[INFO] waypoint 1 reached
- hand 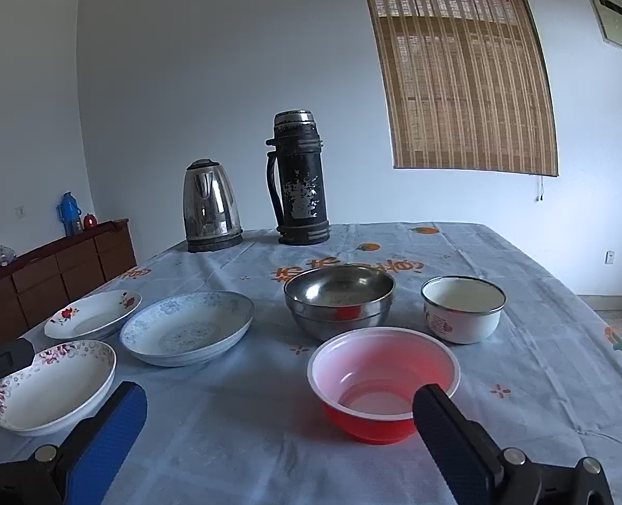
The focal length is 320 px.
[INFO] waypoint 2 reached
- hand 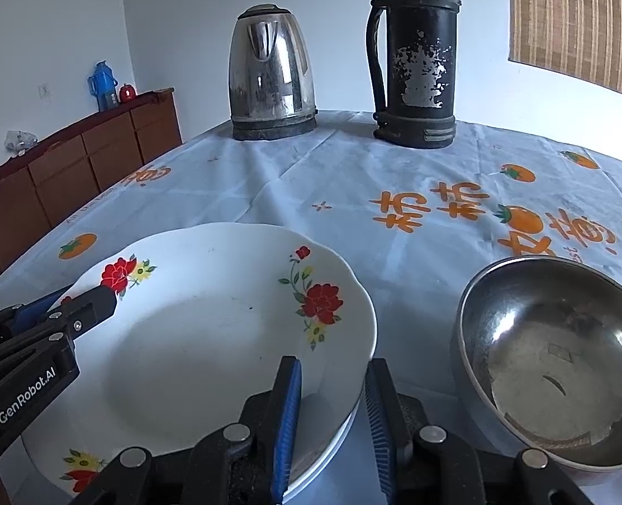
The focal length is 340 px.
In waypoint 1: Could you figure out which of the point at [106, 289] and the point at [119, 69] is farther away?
The point at [119, 69]
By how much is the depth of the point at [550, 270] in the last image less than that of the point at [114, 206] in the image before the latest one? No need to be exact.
8 feet
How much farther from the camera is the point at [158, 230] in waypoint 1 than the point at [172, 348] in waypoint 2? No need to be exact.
7 feet
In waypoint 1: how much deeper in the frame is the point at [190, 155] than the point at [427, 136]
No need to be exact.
Roughly 1 foot
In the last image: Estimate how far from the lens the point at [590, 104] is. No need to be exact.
Roughly 4 feet
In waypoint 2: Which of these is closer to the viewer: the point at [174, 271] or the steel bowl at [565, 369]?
The steel bowl at [565, 369]
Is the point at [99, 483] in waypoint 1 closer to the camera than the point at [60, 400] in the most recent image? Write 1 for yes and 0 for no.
1
